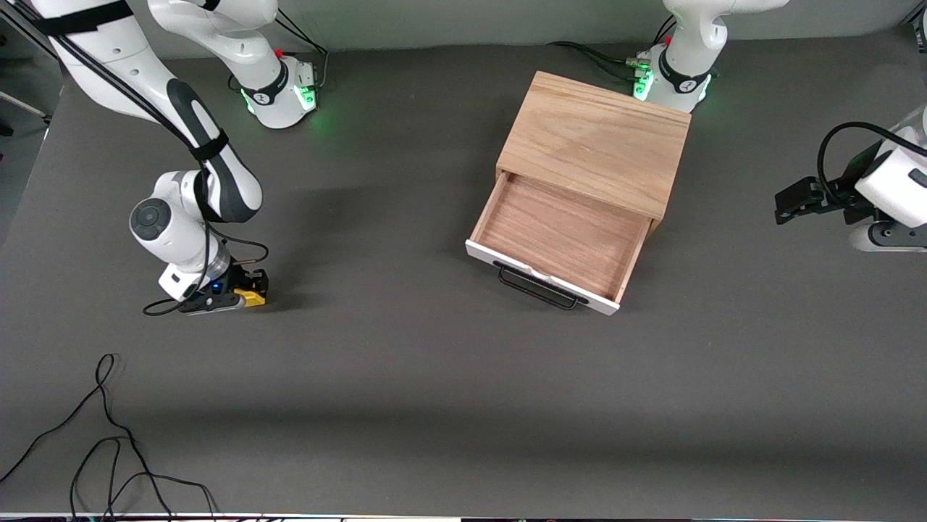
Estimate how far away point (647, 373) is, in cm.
100.3
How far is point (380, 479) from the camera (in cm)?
95.7
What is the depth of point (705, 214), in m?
1.126
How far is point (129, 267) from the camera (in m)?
1.146
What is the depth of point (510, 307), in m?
1.072
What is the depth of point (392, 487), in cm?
95.2
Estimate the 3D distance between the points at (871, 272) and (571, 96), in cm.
78.2
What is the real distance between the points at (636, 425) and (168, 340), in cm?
104.3
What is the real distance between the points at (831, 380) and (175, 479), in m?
1.372
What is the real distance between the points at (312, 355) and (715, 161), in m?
1.072
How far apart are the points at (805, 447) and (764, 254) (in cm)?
41.2
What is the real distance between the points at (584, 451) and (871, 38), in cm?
135.8
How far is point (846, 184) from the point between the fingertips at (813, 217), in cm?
12.1
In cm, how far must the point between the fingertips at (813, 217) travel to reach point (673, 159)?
34.0
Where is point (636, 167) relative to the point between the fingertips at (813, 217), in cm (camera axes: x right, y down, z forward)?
-13.0, -12.7, 29.9
